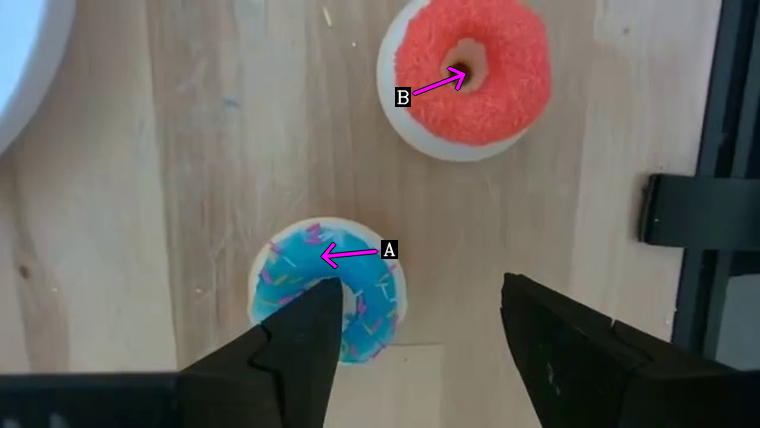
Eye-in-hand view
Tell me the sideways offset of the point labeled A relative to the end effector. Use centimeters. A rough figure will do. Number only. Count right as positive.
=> -3
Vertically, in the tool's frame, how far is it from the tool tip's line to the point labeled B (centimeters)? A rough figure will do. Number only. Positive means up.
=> 6
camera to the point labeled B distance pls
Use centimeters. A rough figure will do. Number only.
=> 11
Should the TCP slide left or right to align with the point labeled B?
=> right
